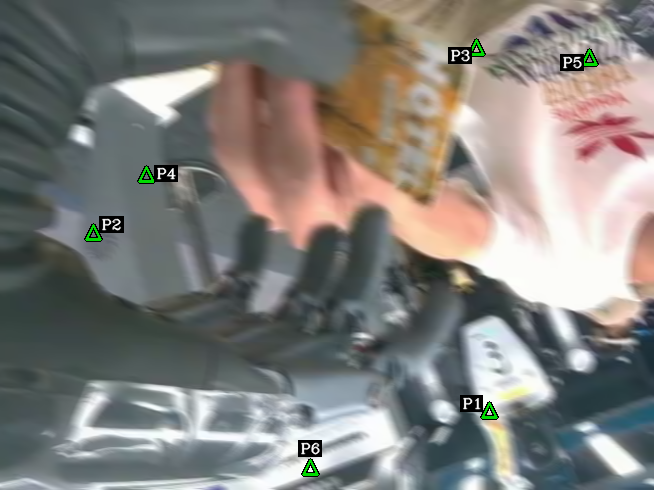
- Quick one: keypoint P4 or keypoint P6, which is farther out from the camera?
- In terms of distance to the camera, between keypoint P6 and keypoint P4 the larger belongs to keypoint P6.
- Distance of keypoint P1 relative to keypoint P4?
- distance from keypoint P4 to keypoint P1 is roughly 151 centimetres
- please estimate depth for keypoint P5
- From where the picture was taken, keypoint P5 is about 69 centimetres away.
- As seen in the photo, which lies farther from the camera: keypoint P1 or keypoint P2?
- Looking at keypoint P1 and keypoint P2, the one further back is keypoint P1.
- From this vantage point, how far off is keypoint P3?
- Seen from the camera, keypoint P3 lies at a depth of 79 centimetres.
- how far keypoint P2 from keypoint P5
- The 3D distance between keypoint P2 and keypoint P5 comes to 129 centimetres.
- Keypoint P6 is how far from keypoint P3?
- The segment joining keypoint P3 and keypoint P6 has a length of 603 centimetres.
